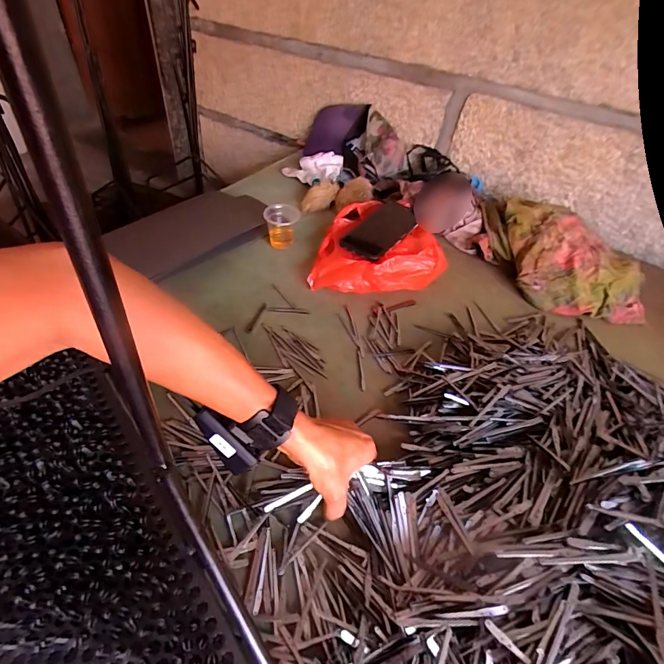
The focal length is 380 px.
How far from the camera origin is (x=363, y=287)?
620 millimetres

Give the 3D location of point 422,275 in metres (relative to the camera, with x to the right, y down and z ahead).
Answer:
(0.144, -0.092, 0.629)

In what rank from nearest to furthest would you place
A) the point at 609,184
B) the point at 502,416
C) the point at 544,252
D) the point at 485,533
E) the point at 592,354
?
the point at 485,533
the point at 502,416
the point at 592,354
the point at 544,252
the point at 609,184

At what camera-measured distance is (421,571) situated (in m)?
0.358

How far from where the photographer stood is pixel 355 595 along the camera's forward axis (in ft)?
1.151

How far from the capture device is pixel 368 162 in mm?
907

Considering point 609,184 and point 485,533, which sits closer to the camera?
point 485,533

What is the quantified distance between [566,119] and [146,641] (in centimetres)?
96.7

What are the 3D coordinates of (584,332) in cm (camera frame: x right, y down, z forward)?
(39.2, -0.1, 62.3)

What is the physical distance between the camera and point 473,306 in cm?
65.1

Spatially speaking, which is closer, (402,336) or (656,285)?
(402,336)

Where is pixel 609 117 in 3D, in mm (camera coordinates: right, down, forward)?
(497, -387, 705)

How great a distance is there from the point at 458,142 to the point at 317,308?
0.566 metres

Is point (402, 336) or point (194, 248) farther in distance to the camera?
point (194, 248)

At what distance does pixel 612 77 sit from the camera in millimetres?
675

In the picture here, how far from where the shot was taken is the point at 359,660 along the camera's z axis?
1.029 feet

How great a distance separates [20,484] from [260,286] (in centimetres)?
39.8

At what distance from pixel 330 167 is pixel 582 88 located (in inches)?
19.61

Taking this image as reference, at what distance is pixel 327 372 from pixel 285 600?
0.256 m

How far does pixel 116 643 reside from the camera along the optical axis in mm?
262

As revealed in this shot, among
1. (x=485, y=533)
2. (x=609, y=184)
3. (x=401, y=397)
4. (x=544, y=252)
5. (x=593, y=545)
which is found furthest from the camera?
(x=609, y=184)

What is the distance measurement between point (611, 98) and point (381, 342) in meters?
0.612

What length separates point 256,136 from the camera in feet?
3.790
